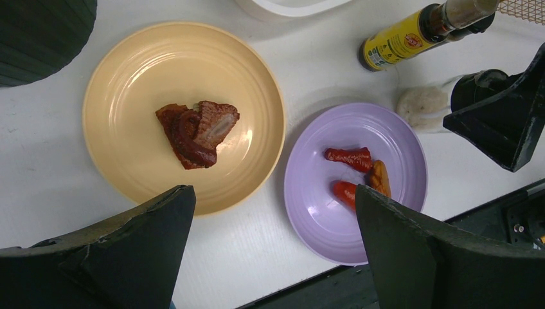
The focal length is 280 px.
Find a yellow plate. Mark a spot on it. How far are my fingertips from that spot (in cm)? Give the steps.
Where the fingertips would meet: at (273, 192), depth ≈ 14.9 cm
Yellow plate: at (182, 62), depth ≈ 29.8 cm
Ahead = object depth − fingertip depth = 29.8 − 14.9 = 14.9 cm
Right of the fingertips ≈ -9.9 cm
Down from the fingertips ≈ -12.0 cm
Distance = √(ahead² + right² + down²) = √(14.9² + (-9.9)² + (-12.0)²) = 21.5 cm
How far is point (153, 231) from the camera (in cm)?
10.1
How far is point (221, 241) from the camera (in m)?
0.326
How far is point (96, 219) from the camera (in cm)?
29.0
